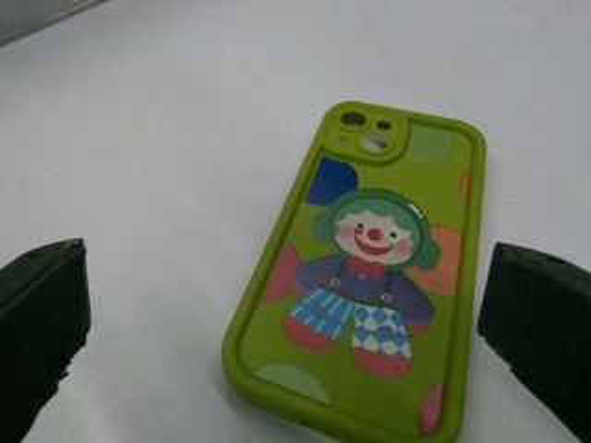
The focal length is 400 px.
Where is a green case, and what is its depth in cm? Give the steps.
Position in the image: (346, 346)
Opposite edges: (258, 262), (473, 283)
Size in the image = sqrt((473 - 258)**2 + (283 - 262)**2) = 216 px
Real size ~ 7.6 cm
Distance from the camera = focal length * real size / size in the image = 400 * 7.6 / 216 = 14.1 cm
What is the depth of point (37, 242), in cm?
18.3
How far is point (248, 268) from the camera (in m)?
0.164
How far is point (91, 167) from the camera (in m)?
0.210
